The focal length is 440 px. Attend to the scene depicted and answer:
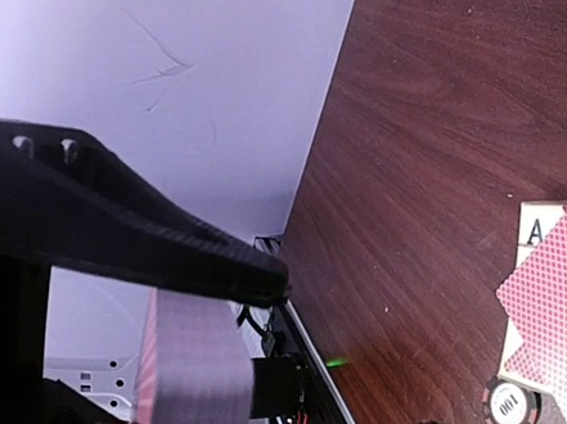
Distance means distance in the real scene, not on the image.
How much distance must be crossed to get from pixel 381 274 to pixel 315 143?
178 millimetres

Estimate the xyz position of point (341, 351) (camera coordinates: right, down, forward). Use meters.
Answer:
(0.053, 0.125, 0.378)

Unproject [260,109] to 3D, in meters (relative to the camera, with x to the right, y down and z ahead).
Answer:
(-0.026, -0.117, 0.492)

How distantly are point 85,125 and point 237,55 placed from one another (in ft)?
0.611

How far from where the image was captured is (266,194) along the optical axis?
0.554 meters

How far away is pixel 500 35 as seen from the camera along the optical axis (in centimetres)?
24.0

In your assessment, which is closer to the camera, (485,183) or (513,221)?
(513,221)

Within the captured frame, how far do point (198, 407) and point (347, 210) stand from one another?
35.2 cm

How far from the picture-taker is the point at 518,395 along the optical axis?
202 mm

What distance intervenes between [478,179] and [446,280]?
0.229 feet

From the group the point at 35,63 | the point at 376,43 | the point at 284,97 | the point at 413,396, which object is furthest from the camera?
the point at 284,97

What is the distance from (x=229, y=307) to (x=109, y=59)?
0.423 meters

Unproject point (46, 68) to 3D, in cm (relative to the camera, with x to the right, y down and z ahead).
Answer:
(-25.2, -15.6, 40.4)

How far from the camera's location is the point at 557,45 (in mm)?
201

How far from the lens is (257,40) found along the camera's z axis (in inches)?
17.63

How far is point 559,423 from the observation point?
177mm

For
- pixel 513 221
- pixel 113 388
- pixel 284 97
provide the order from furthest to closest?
1. pixel 284 97
2. pixel 113 388
3. pixel 513 221

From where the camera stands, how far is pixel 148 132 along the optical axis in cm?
47.4

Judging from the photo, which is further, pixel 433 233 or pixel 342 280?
pixel 342 280

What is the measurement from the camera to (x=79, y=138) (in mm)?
106

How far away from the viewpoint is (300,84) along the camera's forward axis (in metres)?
0.485

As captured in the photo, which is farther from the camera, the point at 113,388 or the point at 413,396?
the point at 113,388
